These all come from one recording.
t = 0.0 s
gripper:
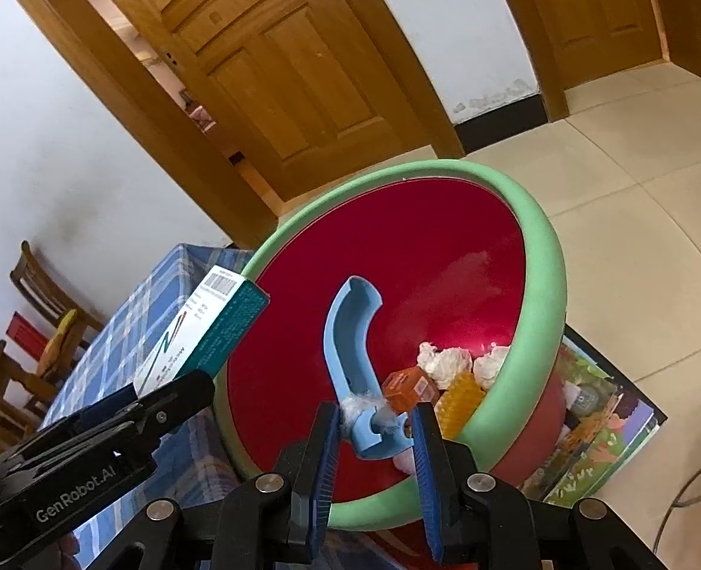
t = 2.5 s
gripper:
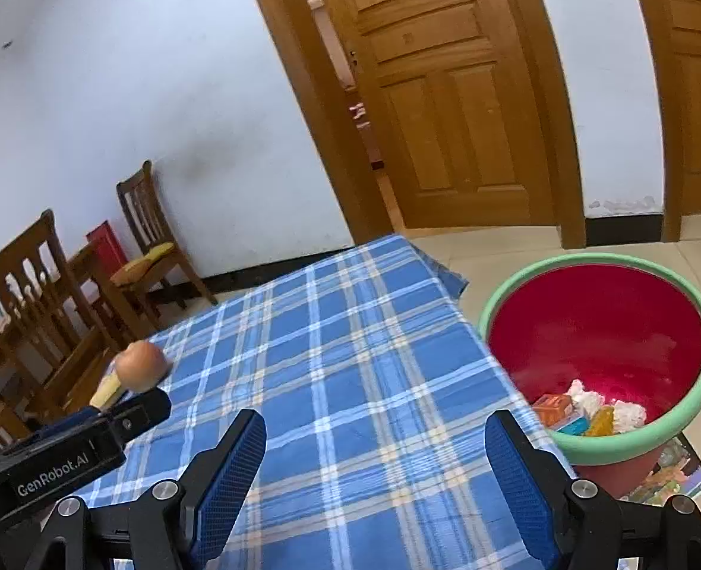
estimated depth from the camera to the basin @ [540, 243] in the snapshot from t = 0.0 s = 14.0 cm.
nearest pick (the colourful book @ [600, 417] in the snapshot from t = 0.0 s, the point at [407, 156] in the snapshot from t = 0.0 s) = The colourful book @ [600, 417] in the snapshot from t = 0.0 s.
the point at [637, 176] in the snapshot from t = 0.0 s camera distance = 76.2 cm.
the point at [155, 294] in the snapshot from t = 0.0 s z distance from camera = 38.2 cm.
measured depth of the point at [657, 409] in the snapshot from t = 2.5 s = 33.3 cm.
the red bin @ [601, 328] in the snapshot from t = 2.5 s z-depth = 38.2 cm.
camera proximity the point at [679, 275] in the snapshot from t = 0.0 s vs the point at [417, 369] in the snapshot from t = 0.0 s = The point at [417, 369] in the snapshot from t = 0.0 s.
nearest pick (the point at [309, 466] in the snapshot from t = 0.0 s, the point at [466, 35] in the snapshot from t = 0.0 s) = The point at [309, 466] in the snapshot from t = 0.0 s.
